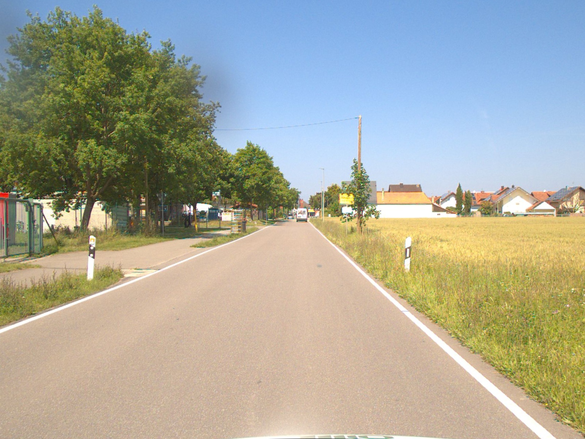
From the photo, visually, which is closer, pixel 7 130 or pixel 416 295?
pixel 416 295

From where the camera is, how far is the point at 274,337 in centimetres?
754

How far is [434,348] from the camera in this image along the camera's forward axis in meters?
6.97

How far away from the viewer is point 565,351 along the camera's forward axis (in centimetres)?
604

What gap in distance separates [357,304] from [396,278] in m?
2.52

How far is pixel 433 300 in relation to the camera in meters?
9.60

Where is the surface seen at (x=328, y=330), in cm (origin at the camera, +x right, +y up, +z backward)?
(48, -143, -798)

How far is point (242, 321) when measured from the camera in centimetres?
875

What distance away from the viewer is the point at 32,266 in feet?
55.6

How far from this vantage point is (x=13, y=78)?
3532 cm

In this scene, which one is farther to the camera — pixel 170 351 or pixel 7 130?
pixel 7 130

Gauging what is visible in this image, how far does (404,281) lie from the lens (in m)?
12.1

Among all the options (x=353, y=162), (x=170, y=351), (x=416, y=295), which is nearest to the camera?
(x=170, y=351)

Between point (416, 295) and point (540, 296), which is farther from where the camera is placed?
point (416, 295)

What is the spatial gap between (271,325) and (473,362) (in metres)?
3.12

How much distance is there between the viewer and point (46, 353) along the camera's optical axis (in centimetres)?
666

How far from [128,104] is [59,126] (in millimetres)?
4640

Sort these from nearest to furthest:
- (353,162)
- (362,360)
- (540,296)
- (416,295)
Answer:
(362,360), (540,296), (416,295), (353,162)

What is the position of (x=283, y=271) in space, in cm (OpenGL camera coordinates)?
(-25, -138, -1639)

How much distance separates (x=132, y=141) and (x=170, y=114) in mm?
7901

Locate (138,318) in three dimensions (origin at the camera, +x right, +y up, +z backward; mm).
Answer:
(-2311, -1415, -8954)

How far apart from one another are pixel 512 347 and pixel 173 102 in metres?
30.5

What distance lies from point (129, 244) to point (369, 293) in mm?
19454
